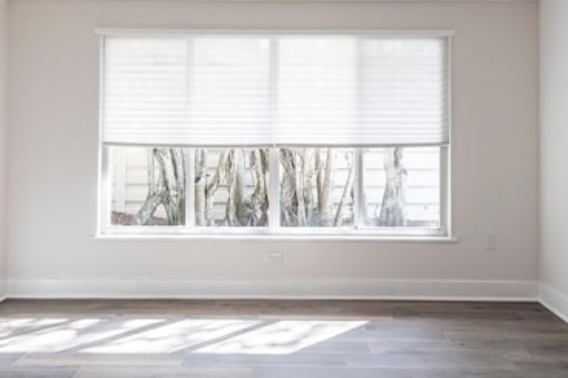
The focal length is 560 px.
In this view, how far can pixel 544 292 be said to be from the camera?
4.31 meters

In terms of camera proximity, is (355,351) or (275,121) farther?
(275,121)

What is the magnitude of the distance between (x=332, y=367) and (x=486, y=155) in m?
2.18

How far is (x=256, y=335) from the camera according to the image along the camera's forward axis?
3.63 m

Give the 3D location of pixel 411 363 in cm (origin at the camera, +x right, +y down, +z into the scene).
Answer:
(71, 96, 321)

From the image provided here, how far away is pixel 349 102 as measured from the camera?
14.2ft

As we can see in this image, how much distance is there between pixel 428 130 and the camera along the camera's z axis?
4358mm

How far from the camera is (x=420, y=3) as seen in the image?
4.24 meters

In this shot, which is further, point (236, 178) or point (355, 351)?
point (236, 178)

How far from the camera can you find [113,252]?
176 inches

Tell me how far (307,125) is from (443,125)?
1073 millimetres

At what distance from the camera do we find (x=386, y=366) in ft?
10.4

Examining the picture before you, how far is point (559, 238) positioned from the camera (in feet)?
13.2

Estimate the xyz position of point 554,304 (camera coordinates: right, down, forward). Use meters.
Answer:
(1.97, 0.83, 4.12)

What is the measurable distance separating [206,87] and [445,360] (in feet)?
8.44

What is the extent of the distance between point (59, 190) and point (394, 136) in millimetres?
2668

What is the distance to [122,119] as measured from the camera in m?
4.40

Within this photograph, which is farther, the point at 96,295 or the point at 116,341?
the point at 96,295

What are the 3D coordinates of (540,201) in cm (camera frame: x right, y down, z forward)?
(199, 9, 433)

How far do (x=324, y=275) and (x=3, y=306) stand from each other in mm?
2405

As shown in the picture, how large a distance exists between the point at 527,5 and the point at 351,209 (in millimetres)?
2115
